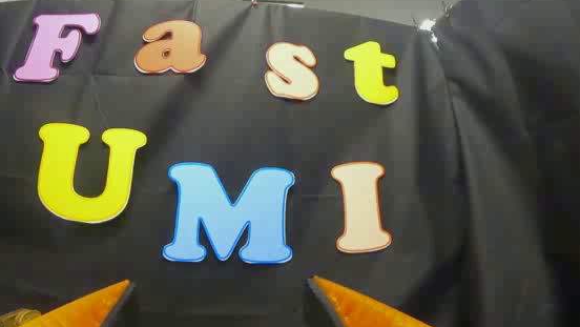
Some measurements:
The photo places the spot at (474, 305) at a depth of 76.4 cm.
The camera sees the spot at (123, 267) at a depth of 80.8 cm.
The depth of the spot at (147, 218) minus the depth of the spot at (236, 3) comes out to -31.3 cm.
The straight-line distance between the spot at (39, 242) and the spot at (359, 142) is 103.7 cm.
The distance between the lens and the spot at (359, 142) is 106.1 cm.
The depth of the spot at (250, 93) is 105.1 cm.
